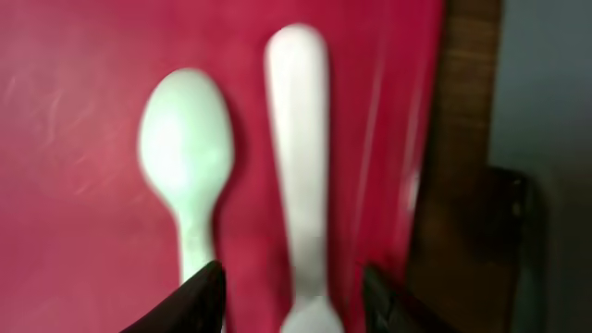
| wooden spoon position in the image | wooden spoon not visible |
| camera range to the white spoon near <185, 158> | 11.2 cm |
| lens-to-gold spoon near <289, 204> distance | can't see any gold spoon |
